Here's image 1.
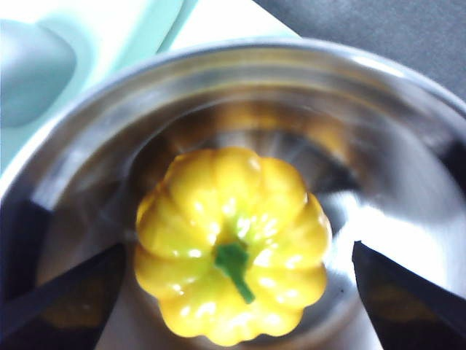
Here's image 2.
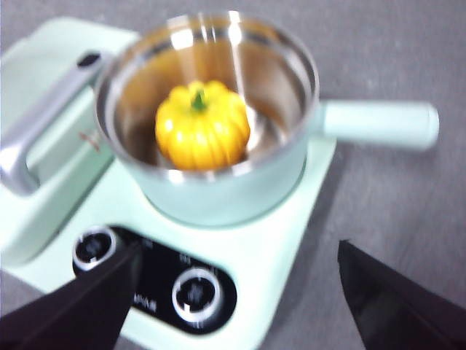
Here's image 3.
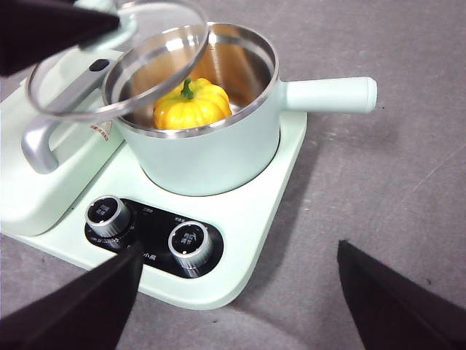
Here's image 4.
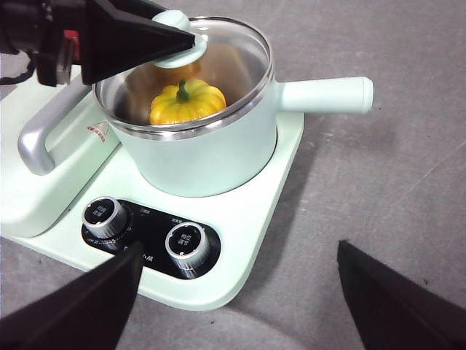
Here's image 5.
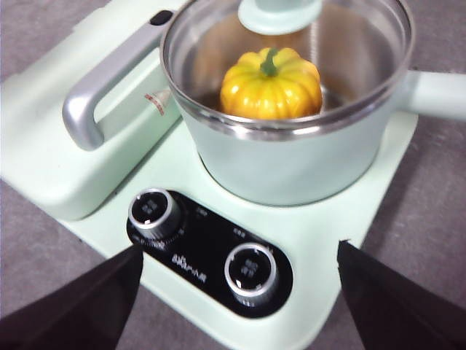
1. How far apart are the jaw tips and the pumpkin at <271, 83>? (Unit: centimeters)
15.0 centimeters
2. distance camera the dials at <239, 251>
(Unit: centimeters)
20.8 centimeters
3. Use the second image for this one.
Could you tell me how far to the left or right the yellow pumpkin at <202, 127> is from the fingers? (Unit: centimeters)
2.9 centimeters left
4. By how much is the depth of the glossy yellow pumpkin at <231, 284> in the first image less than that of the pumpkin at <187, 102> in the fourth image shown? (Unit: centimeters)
19.7 centimeters
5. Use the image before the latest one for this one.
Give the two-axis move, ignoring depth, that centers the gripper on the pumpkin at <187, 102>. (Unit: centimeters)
4.9 centimeters left and 2.3 centimeters up
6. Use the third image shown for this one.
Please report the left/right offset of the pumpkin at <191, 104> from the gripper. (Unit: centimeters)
4.5 centimeters left
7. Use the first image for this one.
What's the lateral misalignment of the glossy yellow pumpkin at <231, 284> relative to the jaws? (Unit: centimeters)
0.3 centimeters left
